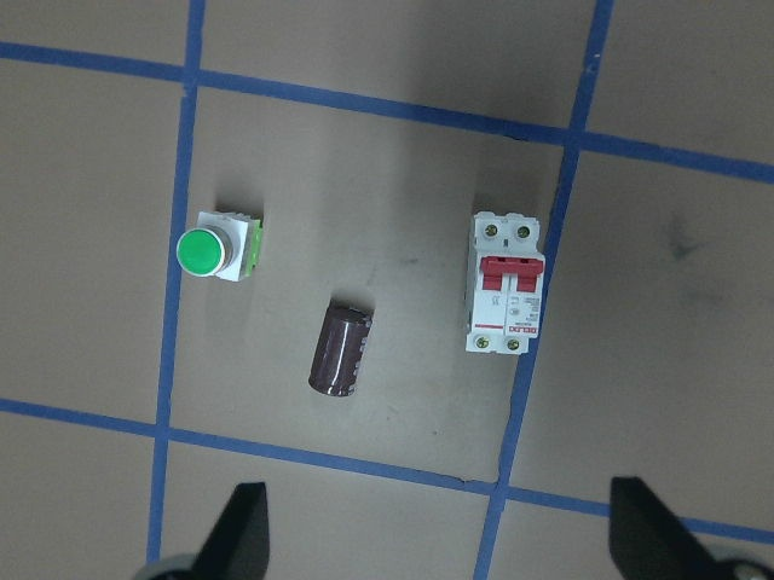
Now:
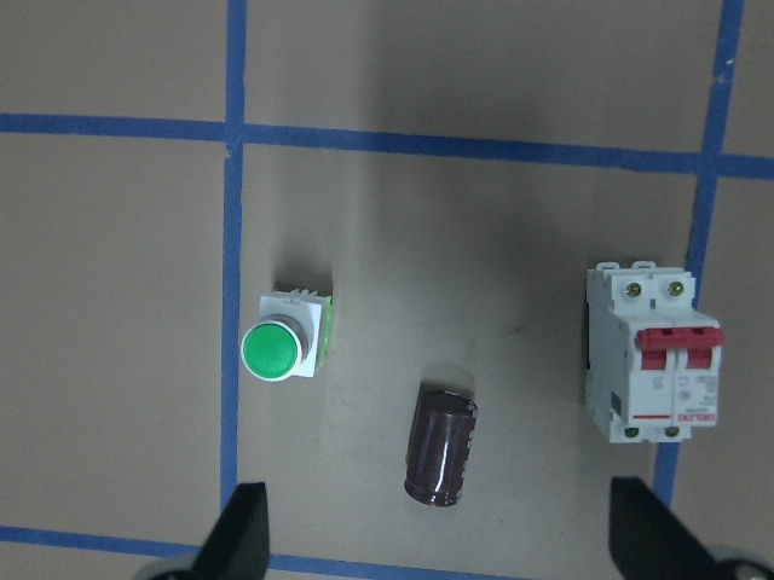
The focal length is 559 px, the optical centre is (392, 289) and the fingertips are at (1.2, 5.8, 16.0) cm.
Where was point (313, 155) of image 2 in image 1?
[256, 101]
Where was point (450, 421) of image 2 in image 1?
[347, 327]
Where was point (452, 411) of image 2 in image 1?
[349, 320]
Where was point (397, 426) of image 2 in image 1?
[309, 333]
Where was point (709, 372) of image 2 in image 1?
[534, 295]
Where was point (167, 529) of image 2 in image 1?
[113, 405]
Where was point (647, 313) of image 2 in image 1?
[500, 249]
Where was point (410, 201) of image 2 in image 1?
[333, 147]
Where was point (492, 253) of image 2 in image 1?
[396, 197]
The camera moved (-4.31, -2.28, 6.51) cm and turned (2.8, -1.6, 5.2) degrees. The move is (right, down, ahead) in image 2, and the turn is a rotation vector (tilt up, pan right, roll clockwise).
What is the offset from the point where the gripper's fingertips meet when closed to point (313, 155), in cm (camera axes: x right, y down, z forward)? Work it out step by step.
In image 1: (256, 101)
Lens distortion: small
With the camera's turn undone = (256, 101) rotated by (-2.8, 1.6, -5.2) degrees = (259, 144)
Shift in x = 259 - 313 = -54 px
Pixels from centre = 259 - 392 = -133 px
Depth = (focal length * move right - pixels from centre * move ahead) / shift = (559 * (-4.31) - (-133) * 6.51) / (-54) = (-2409.29 - (-865.83)) / (-54) = -1543.46 / (-54) = 28.6 cm
Right of the camera = (x - centre x) * depth / focal length = (313 - 392) * 28.6 / 559 = -4.0 cm
Down from the camera = (y - centre y) * depth / focal length = (155 - 289) * 28.6 / 559 = -6.9 cm
From the fingertips = (right, down, depth) - fingertips = (-4.0, -6.9, 28.6) - (1.2, 5.8, 16.0) = (-5.2, -12.7, 12.6) cm
Would closing now pinch that exact spot? no
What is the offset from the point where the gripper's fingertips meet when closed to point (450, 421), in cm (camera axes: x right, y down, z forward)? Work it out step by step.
In image 1: (347, 327)
Lens distortion: small
With the camera's turn undone = (347, 327) rotated by (-2.8, 1.6, -5.2) degrees = (367, 358)
Shift in x = 367 - 450 = -83 px
Pixels from centre = 367 - 392 = -25 px
Depth = (focal length * move right - pixels from centre * move ahead) / shift = (559 * (-4.31) - (-25) * 6.51) / (-83) = (-2409.29 - (-162.75)) / (-83) = -2246.54 / (-83) = 27.1 cm
Right of the camera = (x - centre x) * depth / focal length = (450 - 392) * 27.1 / 559 = 2.8 cm
Down from the camera = (y - centre y) * depth / focal length = (421 - 289) * 27.1 / 559 = 6.4 cm
From the fingertips = (right, down, depth) - fingertips = (2.8, 6.4, 27.1) - (1.2, 5.8, 16.0) = (1.6, 0.6, 11.1) cm
Would closing now pinch that exact spot? no
